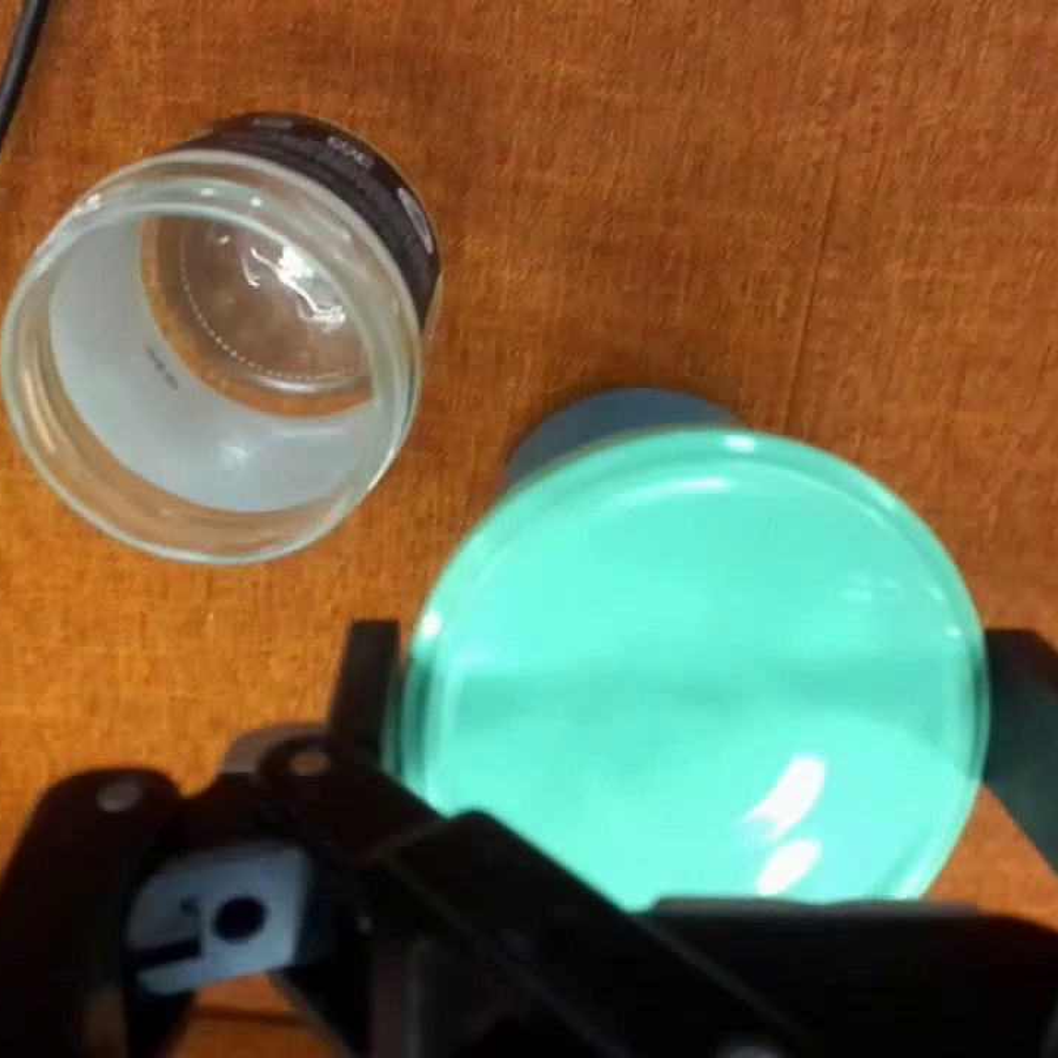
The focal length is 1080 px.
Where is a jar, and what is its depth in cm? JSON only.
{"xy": [224, 299], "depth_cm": 28.6}
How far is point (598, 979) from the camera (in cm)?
7.9
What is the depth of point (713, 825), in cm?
15.5
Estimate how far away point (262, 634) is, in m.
0.379
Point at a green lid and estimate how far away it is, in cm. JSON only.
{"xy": [694, 688], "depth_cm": 15.0}
